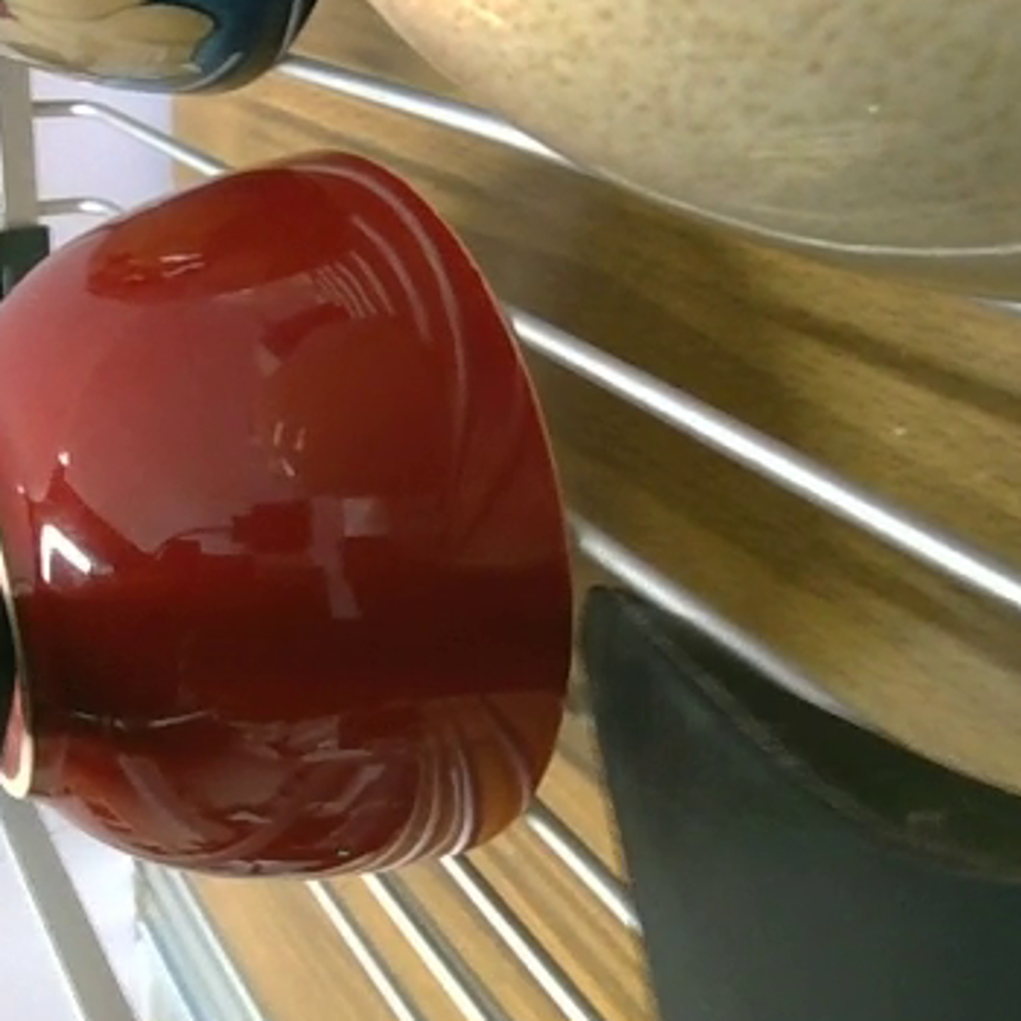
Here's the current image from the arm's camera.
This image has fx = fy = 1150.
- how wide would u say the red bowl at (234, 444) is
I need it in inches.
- Probably around 2.5 in.
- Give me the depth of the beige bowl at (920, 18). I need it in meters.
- 0.042 m.
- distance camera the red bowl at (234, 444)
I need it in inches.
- Depth: 5.0 in.
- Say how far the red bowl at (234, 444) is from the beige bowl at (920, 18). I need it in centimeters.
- About 9.3 cm, straight-line.
